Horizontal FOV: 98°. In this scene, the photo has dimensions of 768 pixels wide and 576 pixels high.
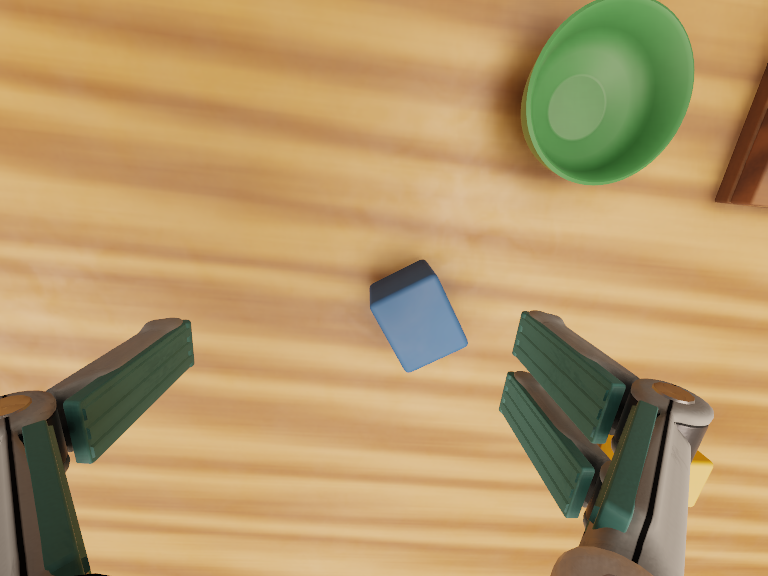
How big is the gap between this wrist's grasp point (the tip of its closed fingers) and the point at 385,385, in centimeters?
18.0

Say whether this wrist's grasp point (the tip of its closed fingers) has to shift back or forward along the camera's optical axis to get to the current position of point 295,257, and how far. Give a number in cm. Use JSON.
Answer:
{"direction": "forward", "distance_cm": 12.9}

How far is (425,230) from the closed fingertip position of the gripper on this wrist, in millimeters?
151

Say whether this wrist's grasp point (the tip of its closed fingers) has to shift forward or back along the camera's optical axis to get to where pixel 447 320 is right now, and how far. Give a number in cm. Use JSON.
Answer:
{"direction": "forward", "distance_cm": 9.7}

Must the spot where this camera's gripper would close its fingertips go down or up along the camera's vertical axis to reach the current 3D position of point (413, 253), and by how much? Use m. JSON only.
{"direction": "up", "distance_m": 0.052}

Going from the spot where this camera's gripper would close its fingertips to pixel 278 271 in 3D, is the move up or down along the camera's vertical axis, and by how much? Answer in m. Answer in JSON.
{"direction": "up", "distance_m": 0.037}

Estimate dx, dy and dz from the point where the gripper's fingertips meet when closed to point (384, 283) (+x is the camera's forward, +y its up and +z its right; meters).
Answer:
(0.120, 0.028, 0.011)

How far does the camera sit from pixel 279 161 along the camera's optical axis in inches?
9.28

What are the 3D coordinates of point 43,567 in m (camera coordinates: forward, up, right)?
(0.045, -0.038, -0.046)

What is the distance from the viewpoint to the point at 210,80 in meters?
0.219

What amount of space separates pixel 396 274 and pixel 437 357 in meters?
0.068

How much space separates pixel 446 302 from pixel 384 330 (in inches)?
1.80

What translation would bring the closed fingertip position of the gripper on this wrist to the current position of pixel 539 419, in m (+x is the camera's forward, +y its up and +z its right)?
(-0.019, -0.018, 0.061)

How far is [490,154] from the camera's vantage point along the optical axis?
24.1 cm

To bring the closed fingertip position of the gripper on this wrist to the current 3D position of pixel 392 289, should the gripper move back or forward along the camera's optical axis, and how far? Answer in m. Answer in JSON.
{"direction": "forward", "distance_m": 0.099}

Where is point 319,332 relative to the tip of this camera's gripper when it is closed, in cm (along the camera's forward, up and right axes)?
(15.0, -1.3, -4.3)

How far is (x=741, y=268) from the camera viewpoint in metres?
0.277

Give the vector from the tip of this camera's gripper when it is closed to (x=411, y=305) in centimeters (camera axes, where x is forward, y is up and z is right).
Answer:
(9.2, 1.3, 2.9)

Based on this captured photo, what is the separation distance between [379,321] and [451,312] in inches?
1.92

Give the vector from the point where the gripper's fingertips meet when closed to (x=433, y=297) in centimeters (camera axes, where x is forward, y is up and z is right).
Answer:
(9.1, 1.8, 4.3)
